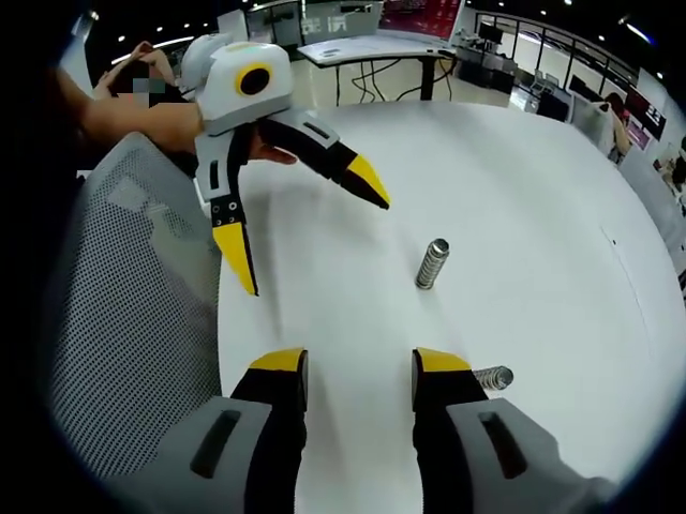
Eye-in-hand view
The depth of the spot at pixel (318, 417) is 13.5 cm.
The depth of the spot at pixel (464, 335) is 16.1 cm.
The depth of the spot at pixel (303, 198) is 26.1 cm.
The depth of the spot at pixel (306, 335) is 17.2 cm.
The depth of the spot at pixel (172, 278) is 17.5 cm.
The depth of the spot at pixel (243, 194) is 28.0 cm.
